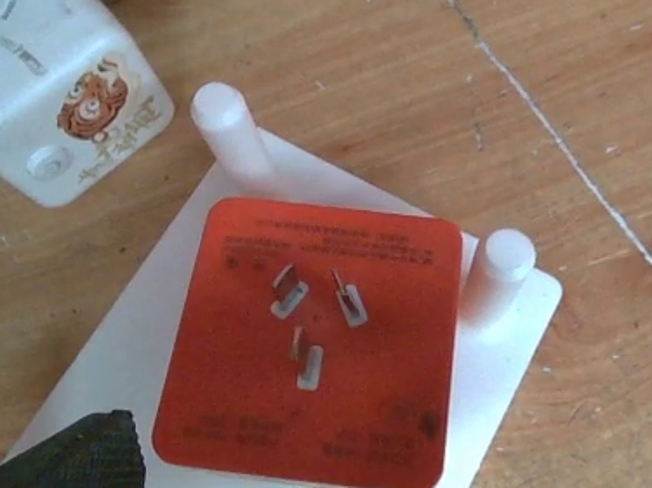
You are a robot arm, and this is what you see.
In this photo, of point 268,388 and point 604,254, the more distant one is point 604,254.
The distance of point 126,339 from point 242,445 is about 8.6 cm.
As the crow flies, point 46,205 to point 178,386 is 11.9 cm.
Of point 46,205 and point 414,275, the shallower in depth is point 414,275.
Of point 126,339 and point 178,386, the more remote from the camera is point 126,339.
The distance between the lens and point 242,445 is 14.2 cm.
